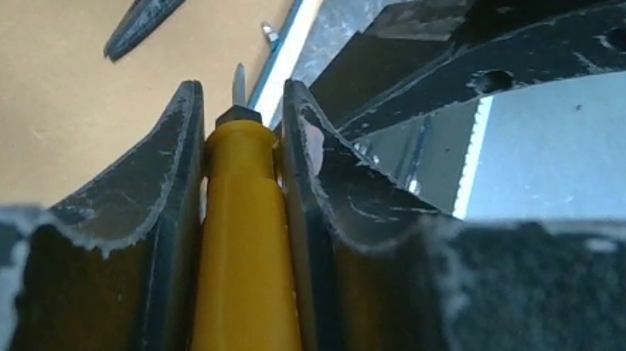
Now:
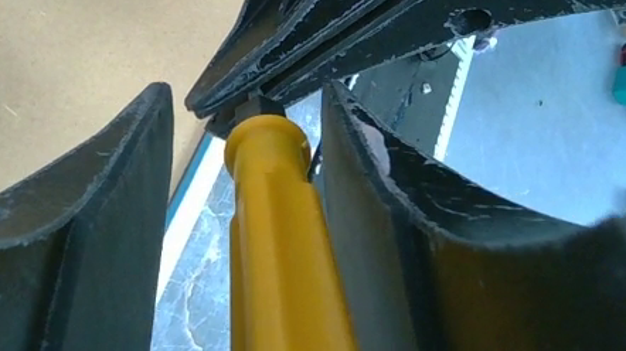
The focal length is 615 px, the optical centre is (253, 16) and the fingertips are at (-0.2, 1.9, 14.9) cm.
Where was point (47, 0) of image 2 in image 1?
[68, 30]
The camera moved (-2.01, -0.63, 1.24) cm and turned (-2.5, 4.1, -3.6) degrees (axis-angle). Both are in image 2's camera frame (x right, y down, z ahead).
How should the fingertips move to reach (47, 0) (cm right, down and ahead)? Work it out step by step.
In image 1: (68, 30)
Lens distortion: small
Without the rotation = (68, 30) rotated by (2.5, -4.1, 3.6) degrees = (19, -10)
Disparity in x = 19 − 47 = -28 px
Pixels from centre = 19 − 253 = -234 px
Depth = (focal length × move right − pixels from centre × move ahead) / disparity = (615 × (-2.01) − (-234) × 1.24) / (-28) = (-1236.15 − (-290.16)) / (-28) = -945.99 / (-28) = 33.8 cm
Right of the camera = (x − centre x) × depth / focal length = (47 − 253) × 33.8 / 615 = -11.3 cm
Down from the camera = (y − centre y) × depth / focal length = (0 − 16) × 33.8 / 615 = -0.9 cm
From the fingertips = (right, down, depth) − fingertips = (-11.3, -0.9, 33.8) − (-0.2, 1.9, 14.9) = (-11.1, -2.8, 18.9) cm
If I closed now, would that point be between the fingertips? no
